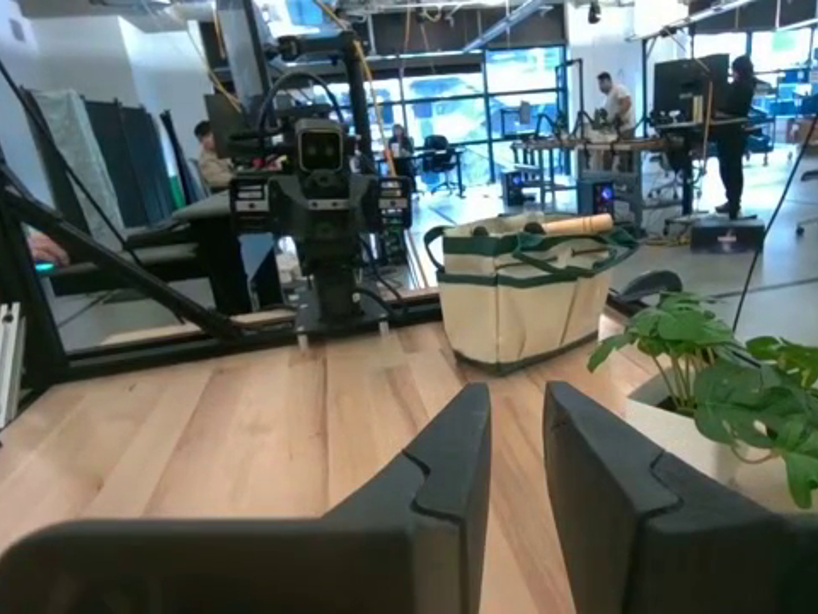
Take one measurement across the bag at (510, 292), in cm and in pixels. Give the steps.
True span ≈ 18.6 cm
Opposite edges: (442, 304), (608, 277)
Span in pixels = √((608 − 442)² + (304 − 277)²) = 168 px
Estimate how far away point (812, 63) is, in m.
4.909
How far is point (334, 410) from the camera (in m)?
0.547
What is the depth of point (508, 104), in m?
5.315
